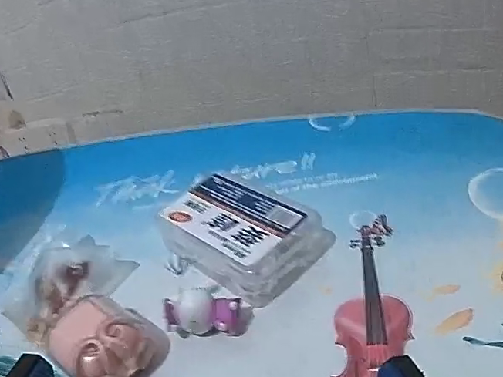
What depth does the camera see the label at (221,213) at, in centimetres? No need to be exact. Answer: 24 cm
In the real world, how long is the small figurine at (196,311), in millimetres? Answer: 35 mm
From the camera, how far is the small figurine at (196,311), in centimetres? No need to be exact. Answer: 21 cm
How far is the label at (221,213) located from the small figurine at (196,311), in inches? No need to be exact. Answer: 2 in
